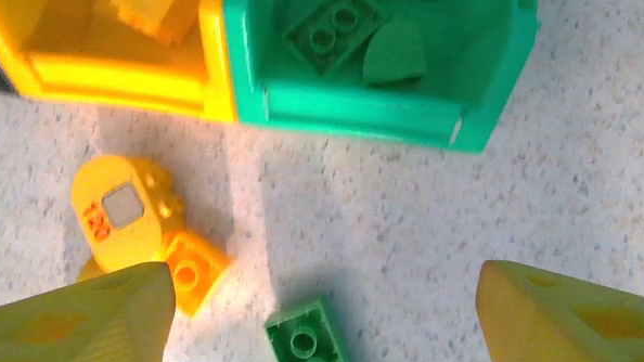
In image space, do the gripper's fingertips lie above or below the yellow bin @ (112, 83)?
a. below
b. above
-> a
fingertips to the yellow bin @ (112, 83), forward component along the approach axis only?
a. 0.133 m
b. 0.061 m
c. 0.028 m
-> a
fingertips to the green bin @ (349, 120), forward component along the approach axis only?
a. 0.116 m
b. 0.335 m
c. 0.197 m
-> a
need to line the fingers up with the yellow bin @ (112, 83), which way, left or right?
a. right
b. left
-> b
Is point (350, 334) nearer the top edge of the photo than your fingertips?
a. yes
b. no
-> b
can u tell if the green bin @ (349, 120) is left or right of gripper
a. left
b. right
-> b
